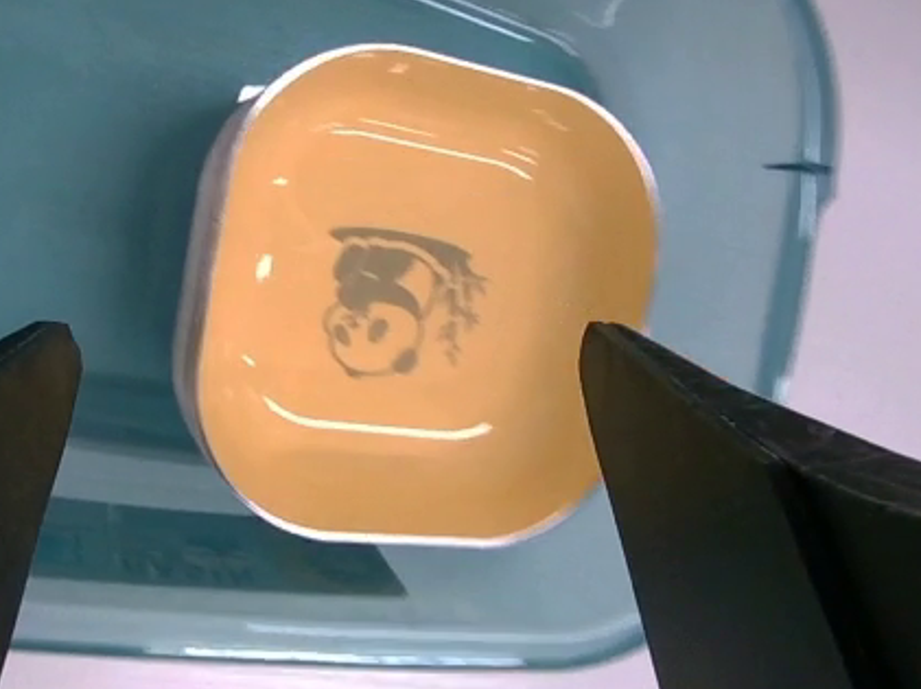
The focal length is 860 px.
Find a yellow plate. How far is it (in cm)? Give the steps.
Pixel: (432, 215)
Opposite edges: (357, 538), (470, 66)
Apparent size = √((470 − 357)² + (538 − 66)²) = 485 px
Actual size ≈ 14.4 cm
Depth = focal length × actual size ÷ apparent size = 860 × 14.4 ÷ 485 = 25.5 cm
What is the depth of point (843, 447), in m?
0.089
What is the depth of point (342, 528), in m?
0.248
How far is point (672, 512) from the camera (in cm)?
10.9
